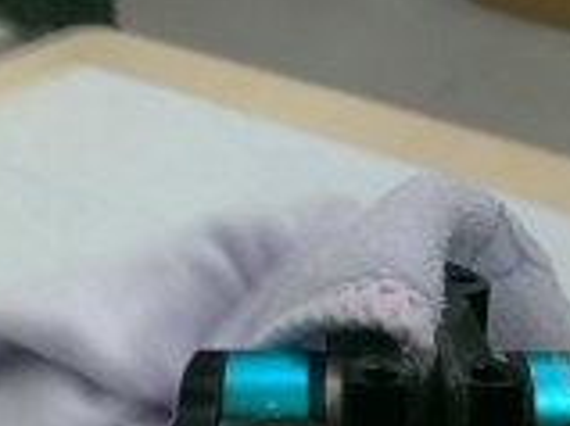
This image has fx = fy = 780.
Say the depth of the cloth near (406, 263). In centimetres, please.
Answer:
From where the picture was taken, the cloth near (406, 263) is about 10.1 cm away.
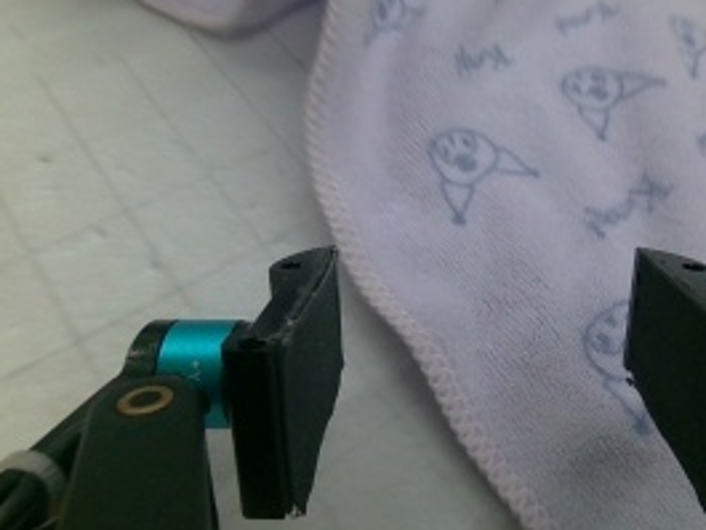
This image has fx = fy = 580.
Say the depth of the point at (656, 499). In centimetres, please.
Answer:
From where the picture was taken, the point at (656, 499) is about 10.2 cm away.
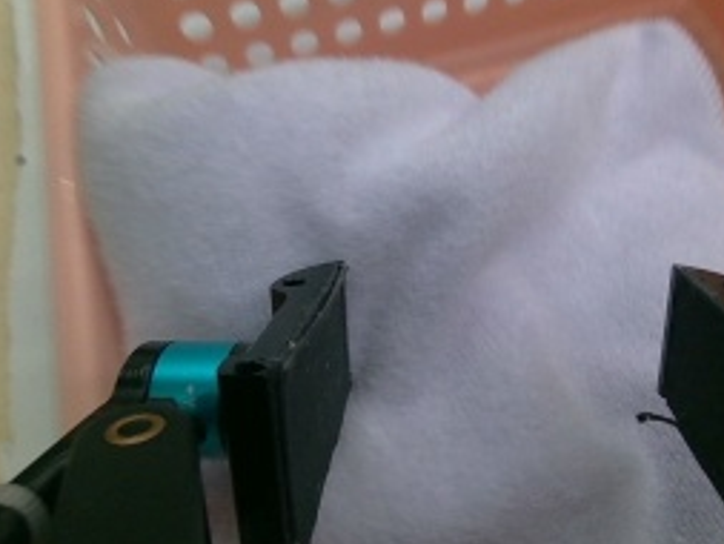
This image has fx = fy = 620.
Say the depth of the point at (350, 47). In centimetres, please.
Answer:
From where the picture was taken, the point at (350, 47) is about 23.7 cm away.
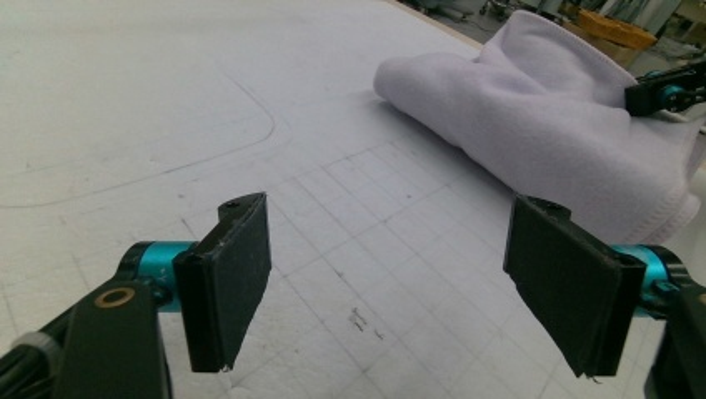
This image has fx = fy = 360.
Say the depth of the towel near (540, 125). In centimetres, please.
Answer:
From where the picture was taken, the towel near (540, 125) is about 20.2 cm away.
